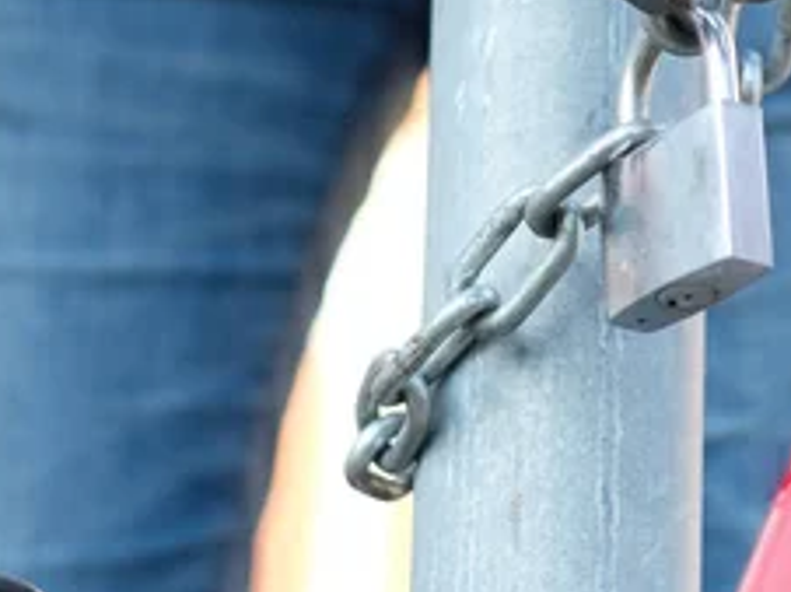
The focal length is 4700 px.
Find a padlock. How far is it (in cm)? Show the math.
Location: (687, 197)
Endpoints: (663, 327), (719, 19)
Span in the image = sqrt((719 - 663)**2 + (327 - 19)**2) = 313 px
Physical span ~ 6.7 cm
Depth = focal length * physical span / span in the image = 4700 * 6.7 / 313 = 100.6 cm
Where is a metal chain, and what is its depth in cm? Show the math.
Location: (477, 313)
Endpoints: (348, 478), (624, 124)
Span in the image = sqrt((624 - 348)**2 + (478 - 124)**2) = 449 px
Physical span ~ 10.0 cm
Depth = focal length * physical span / span in the image = 4700 * 10.0 / 449 = 104.7 cm
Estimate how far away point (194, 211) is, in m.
1.286
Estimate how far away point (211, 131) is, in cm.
128.6
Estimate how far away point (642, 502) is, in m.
1.049
